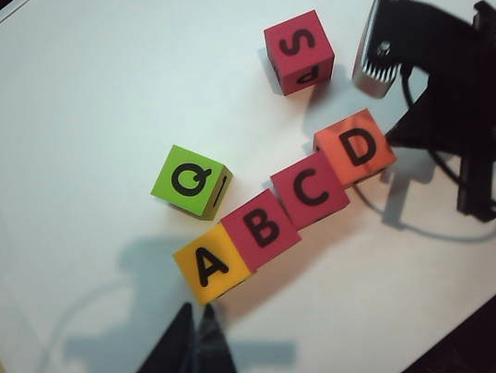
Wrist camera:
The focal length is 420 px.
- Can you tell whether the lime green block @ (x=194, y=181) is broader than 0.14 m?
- No
